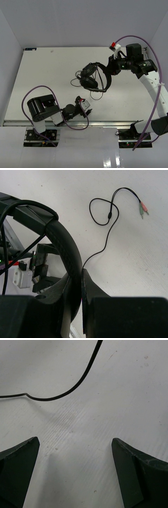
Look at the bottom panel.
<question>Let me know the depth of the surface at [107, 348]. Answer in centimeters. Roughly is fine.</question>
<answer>23 centimeters</answer>
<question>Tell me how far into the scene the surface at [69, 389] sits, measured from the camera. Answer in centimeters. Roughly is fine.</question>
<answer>21 centimeters</answer>
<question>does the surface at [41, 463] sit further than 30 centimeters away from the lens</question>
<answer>No</answer>
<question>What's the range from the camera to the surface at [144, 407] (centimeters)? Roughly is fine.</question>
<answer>18 centimeters</answer>
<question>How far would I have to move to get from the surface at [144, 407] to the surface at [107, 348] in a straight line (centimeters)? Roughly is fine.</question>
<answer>13 centimeters</answer>
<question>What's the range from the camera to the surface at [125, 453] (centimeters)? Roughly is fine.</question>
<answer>10 centimeters</answer>
